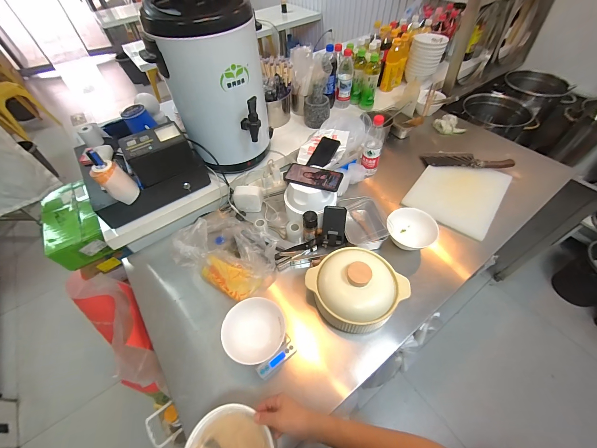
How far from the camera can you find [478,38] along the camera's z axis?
1359mm

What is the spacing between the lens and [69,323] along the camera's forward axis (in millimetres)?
1569

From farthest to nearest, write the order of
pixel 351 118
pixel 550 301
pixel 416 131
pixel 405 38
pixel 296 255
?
pixel 550 301
pixel 416 131
pixel 405 38
pixel 351 118
pixel 296 255

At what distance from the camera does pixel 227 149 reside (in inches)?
32.89

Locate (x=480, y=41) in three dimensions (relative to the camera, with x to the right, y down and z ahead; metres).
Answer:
(0.978, -0.978, 1.387)

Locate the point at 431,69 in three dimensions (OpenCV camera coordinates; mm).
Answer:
(620, -721, 1209)

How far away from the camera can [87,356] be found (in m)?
1.60

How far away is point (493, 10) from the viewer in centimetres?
127.4

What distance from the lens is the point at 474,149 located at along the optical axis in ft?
3.90

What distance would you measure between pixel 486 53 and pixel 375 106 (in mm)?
682

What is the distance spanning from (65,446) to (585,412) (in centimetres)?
246.3

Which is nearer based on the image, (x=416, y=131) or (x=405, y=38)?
(x=405, y=38)

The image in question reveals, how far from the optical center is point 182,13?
0.60 m

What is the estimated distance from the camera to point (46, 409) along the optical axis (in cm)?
137.2

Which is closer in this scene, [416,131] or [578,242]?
[416,131]

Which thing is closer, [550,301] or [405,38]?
[405,38]

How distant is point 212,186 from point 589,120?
1.78 meters

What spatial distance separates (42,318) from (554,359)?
9.131 feet

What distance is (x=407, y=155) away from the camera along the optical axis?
3.875 ft

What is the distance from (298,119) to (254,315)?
2.924ft

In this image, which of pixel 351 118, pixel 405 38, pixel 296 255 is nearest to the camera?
pixel 296 255

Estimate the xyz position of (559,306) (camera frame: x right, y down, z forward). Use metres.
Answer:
(1.488, 0.470, 1.471)

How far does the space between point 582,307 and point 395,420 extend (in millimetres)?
1254
